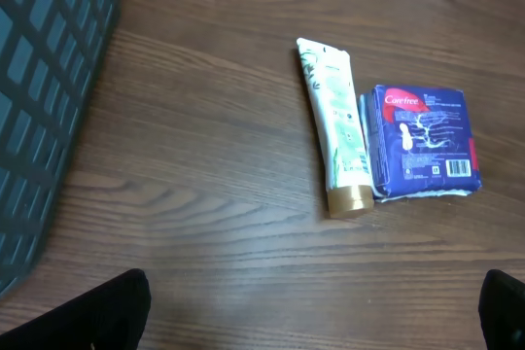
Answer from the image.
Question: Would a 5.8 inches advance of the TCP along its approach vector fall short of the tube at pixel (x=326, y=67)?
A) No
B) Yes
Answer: B

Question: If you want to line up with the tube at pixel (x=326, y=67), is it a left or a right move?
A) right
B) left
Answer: A

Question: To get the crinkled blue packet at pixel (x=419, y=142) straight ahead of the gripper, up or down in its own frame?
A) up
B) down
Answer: B

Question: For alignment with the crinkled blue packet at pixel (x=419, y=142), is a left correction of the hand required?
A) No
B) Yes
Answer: A

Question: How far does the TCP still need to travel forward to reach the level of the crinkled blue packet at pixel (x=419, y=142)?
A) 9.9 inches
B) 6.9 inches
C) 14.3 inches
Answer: A

